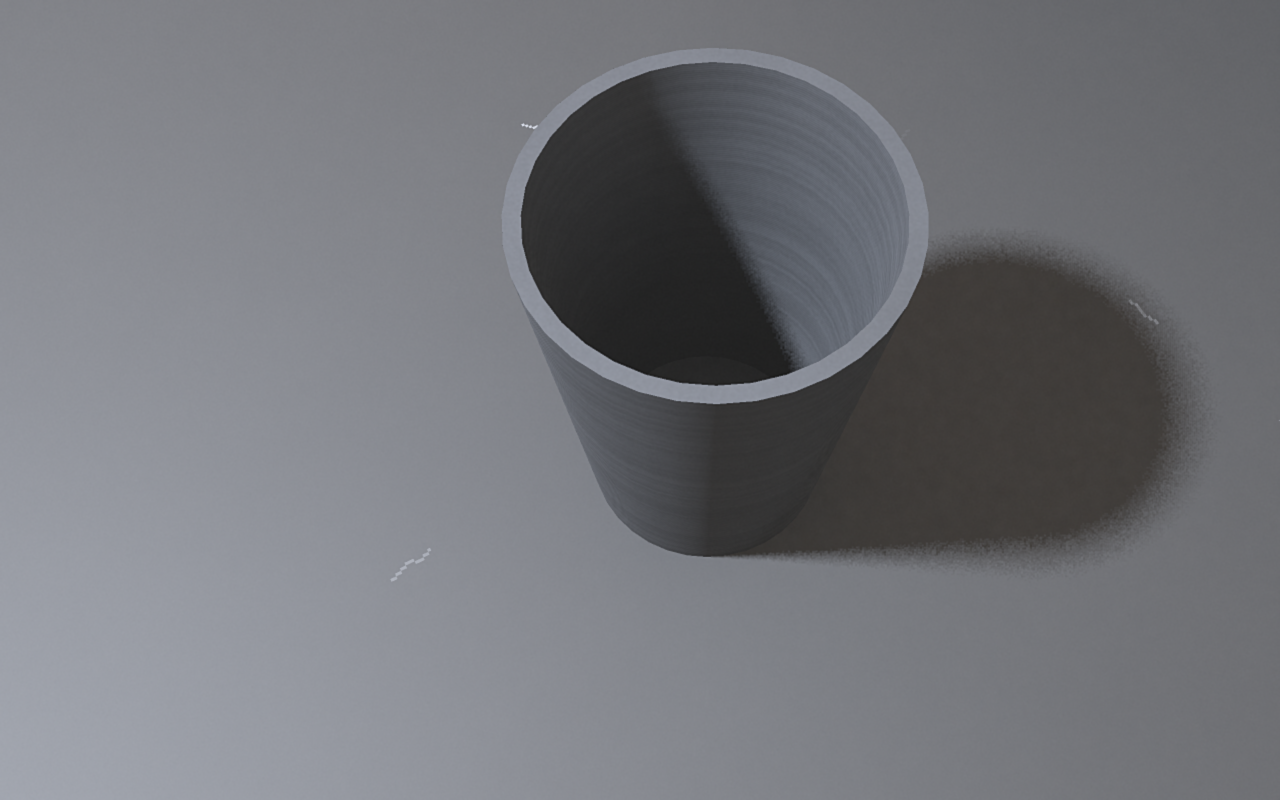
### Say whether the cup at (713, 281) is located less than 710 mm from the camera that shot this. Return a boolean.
True

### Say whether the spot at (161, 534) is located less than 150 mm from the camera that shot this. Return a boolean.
False

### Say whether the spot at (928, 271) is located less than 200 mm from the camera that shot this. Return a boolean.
False

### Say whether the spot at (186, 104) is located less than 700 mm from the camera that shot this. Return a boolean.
True

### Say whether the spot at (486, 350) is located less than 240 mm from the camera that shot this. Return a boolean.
False

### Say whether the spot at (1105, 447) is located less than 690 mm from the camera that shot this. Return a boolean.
True

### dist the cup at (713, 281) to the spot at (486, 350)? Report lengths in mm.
56 mm.

